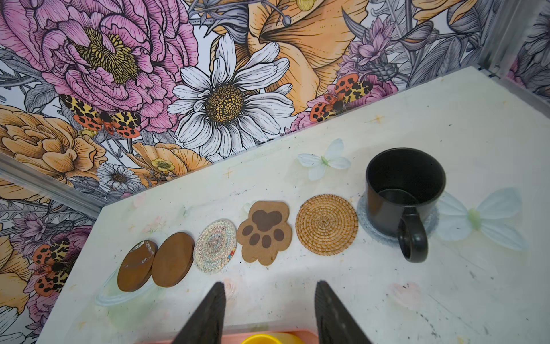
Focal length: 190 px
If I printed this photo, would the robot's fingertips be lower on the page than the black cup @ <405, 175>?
Yes
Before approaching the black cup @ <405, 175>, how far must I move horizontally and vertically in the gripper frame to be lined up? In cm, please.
Right: 20.3 centimeters / down: 3.1 centimeters
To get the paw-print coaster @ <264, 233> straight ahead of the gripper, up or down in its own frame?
Down
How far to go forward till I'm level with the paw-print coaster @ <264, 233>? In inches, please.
9.1 inches
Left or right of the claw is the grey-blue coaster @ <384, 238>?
Right
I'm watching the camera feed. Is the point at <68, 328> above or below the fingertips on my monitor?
Below
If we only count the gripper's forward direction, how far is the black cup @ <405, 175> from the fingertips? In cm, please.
19.2 centimeters
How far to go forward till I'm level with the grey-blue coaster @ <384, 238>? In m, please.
0.162 meters
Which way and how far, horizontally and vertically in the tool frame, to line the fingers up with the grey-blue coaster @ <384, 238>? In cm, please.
Right: 17.8 centimeters / down: 11.6 centimeters
